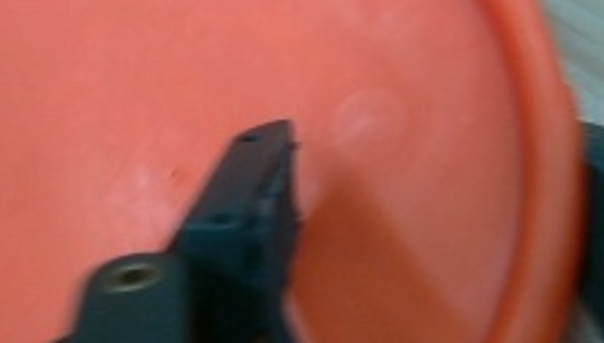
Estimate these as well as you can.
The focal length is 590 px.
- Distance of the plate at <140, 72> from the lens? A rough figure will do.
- around 12 cm
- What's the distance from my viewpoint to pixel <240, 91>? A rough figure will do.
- around 11 cm
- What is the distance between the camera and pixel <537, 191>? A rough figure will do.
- around 8 cm
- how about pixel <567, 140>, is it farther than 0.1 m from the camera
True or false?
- false
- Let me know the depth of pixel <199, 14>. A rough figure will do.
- around 13 cm
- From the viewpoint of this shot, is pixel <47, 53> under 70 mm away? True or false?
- false
